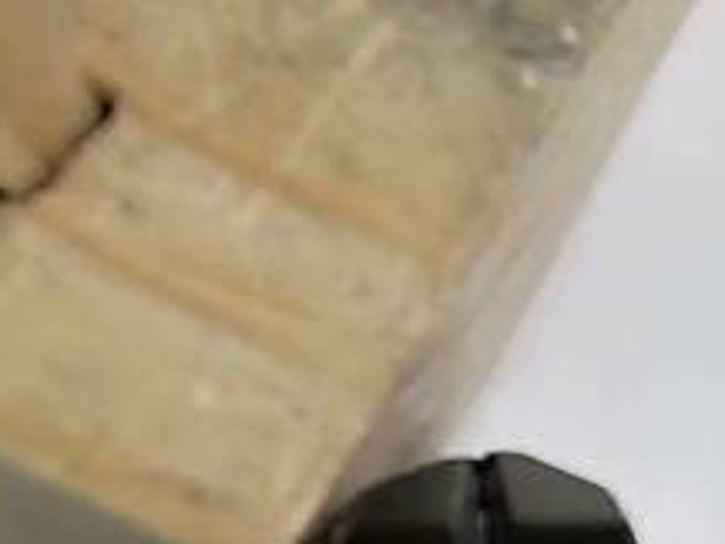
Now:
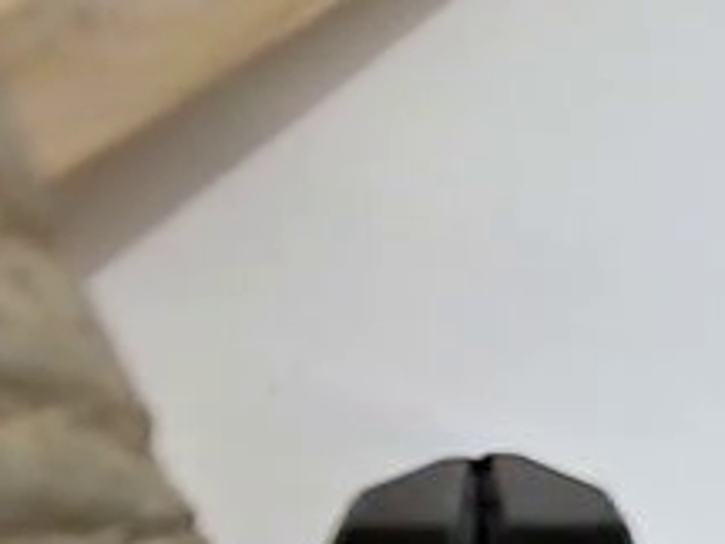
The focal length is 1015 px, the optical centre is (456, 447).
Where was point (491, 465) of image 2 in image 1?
on the gripper
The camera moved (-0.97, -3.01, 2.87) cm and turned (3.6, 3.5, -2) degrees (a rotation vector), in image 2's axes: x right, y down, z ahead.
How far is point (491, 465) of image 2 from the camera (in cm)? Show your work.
In image 1: it moves with the camera, so can't triangulate
Estimated depth ≈ 9.0 cm
